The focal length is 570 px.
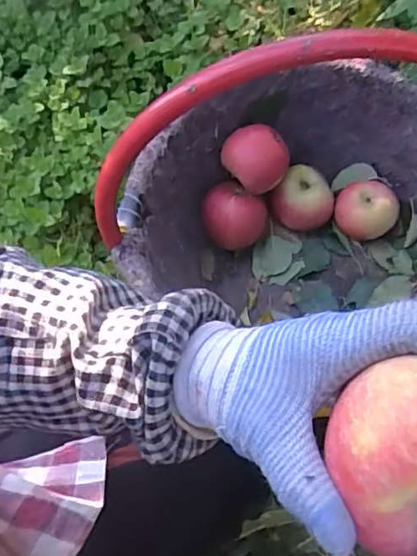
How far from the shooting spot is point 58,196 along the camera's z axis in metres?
0.738

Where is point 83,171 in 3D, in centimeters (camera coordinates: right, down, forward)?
(-15.2, -12.9, 72.7)

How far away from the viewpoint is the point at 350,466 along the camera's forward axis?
214 millimetres

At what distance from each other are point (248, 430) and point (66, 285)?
13.9 centimetres

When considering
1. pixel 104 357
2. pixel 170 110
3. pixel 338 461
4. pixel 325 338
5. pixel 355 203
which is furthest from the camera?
pixel 355 203

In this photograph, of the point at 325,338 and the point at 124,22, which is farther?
the point at 124,22

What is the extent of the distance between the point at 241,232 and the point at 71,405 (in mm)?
424

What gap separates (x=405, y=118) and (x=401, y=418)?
0.498 meters

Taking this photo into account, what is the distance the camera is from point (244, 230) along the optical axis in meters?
0.706

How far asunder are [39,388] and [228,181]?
0.453 metres

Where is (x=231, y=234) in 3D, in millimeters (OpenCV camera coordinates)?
(31, -52, 710)

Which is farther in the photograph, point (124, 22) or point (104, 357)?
point (124, 22)

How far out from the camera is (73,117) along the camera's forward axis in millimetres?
755

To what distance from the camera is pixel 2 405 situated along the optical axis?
32.2cm

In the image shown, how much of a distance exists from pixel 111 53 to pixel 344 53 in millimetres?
479

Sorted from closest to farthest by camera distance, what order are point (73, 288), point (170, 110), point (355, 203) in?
point (73, 288) < point (170, 110) < point (355, 203)

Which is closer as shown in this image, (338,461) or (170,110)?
(338,461)

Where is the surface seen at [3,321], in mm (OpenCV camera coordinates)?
(-110, 25, 316)

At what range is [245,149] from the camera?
670 mm

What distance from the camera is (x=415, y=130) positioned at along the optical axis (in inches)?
24.47

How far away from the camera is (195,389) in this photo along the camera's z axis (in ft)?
0.906

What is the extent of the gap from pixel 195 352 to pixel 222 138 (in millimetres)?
458

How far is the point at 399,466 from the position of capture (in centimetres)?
20.2
